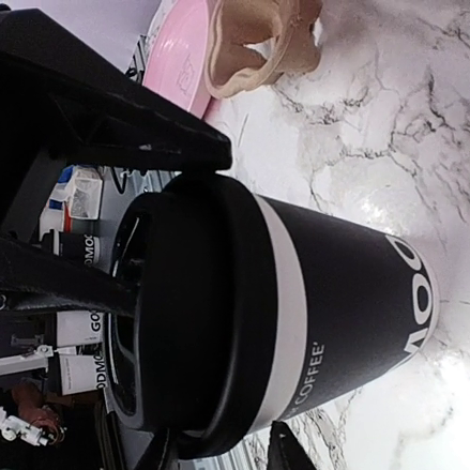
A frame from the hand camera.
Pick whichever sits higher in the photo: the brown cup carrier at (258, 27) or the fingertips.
the brown cup carrier at (258, 27)
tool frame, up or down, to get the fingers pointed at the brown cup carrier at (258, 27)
up
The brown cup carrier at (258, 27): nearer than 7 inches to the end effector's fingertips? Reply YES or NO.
NO
